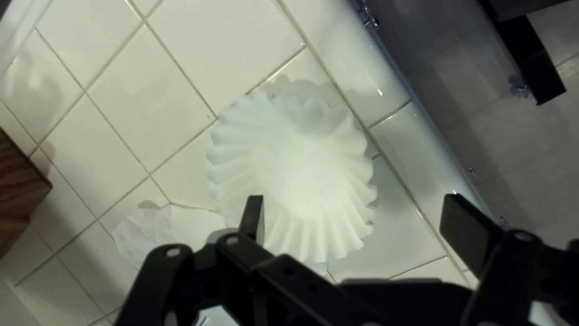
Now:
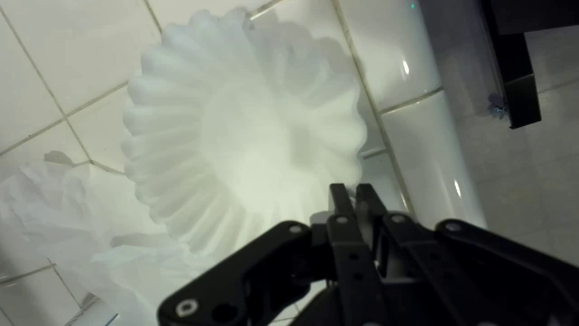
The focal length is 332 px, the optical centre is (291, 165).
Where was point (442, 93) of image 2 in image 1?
[411, 104]
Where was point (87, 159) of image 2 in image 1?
[168, 202]
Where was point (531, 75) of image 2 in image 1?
[543, 51]
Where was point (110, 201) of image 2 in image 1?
[189, 230]
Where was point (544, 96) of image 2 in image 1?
[567, 65]
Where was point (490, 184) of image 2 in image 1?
[532, 164]
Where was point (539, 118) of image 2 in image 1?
[564, 90]
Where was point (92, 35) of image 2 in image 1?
[161, 114]
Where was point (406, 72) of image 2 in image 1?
[380, 95]
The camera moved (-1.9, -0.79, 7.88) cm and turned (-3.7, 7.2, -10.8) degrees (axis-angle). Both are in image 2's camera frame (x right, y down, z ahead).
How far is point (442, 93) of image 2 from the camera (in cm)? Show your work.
In image 1: (411, 104)
Lens distortion: small
Without the rotation = (411, 104) rotated by (3.7, -7.2, 10.8) degrees = (378, 104)
Shift in x = 378 - 442 = -64 px
Pixels from centre = 378 - 291 = 87 px
Depth = (focal length * move right - pixels from centre * move ahead) / shift = (332 * (-1.9) - 87 * 7.88) / (-64) = (-630.8 - 685.56) / (-64) = -1316.36 / (-64) = 20.6 cm
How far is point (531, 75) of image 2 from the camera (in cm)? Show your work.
In image 1: (543, 51)
Lens distortion: small
Without the rotation = (543, 51) rotated by (3.7, -7.2, 10.8) degrees = (504, 80)
Shift in x = 504 - 531 = -27 px
Pixels from centre = 504 - 291 = 213 px
Depth = (focal length * move right - pixels from centre * move ahead) / shift = (332 * (-1.9) - 213 * 7.88) / (-27) = (-630.8 - 1678.44) / (-27) = -2309.24 / (-27) = 85.5 cm
